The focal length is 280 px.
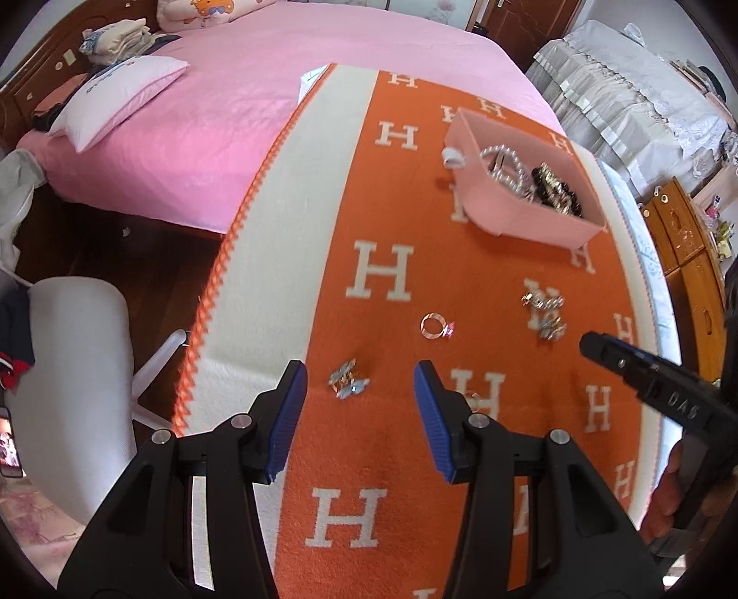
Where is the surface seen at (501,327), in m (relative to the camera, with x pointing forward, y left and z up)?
(0.196, -0.105, -0.029)

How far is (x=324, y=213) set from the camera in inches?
8.45

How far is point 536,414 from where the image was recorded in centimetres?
17.1

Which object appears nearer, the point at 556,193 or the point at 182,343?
the point at 556,193

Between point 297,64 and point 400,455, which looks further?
point 297,64

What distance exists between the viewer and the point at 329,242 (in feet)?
0.67

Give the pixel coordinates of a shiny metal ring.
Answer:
[434,326]

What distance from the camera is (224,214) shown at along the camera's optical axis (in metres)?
0.57

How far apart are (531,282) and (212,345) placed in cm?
25.5

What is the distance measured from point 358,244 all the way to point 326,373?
3.76 inches

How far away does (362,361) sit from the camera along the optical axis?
0.17 metres

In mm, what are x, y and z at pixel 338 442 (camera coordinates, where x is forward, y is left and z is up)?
(151, 14, -90)

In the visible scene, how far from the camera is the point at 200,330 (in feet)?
0.54

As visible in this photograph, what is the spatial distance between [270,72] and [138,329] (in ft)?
2.85

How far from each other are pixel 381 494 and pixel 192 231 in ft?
2.59

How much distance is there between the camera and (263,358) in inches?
6.46

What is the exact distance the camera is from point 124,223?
851mm

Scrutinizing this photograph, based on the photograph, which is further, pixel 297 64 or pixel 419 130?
pixel 297 64
